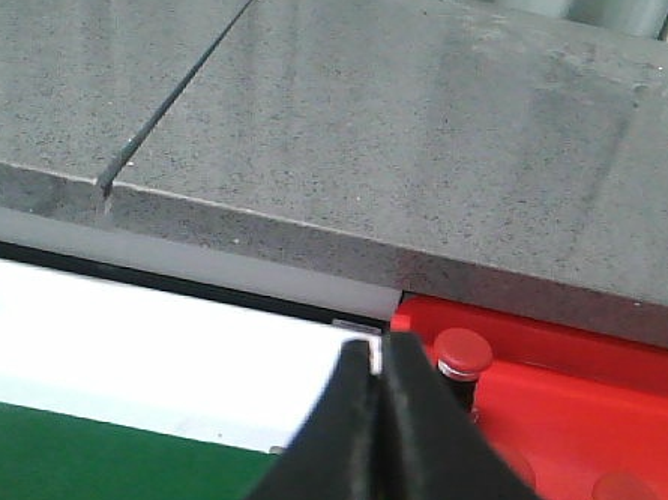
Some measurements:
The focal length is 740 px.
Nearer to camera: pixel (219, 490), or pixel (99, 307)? pixel (219, 490)
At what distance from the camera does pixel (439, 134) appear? 67.9 cm
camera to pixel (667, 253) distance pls 58.4 cm
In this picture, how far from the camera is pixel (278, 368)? 54.2 cm
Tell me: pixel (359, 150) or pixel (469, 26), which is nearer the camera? pixel (359, 150)
